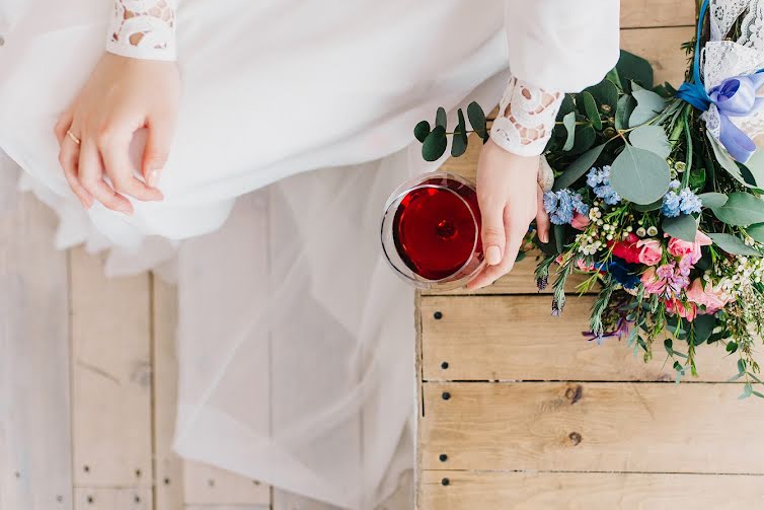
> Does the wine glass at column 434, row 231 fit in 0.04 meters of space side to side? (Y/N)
N
